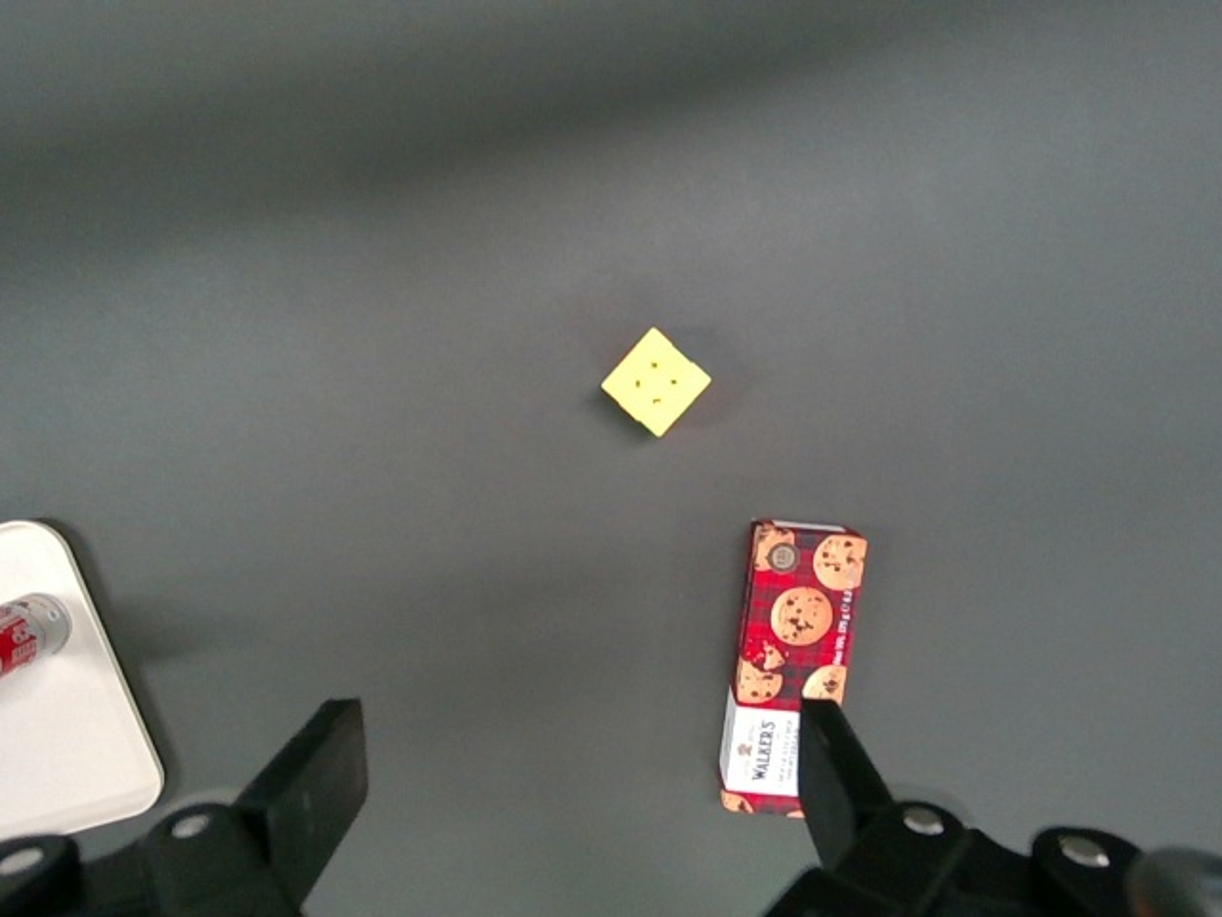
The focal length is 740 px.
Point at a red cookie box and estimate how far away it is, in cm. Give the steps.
Location: (804, 568)
Opposite edges: (772, 812), (811, 524)
Apparent size = sqrt((811 - 772)^2 + (812 - 524)^2) = 291 px
Physical size: about 24.2 cm
Depth = focal length * physical size / apparent size = 740 * 24.2 / 291 = 61.5 cm
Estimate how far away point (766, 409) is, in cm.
58.3
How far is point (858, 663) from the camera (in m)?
0.62
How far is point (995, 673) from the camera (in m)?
0.62
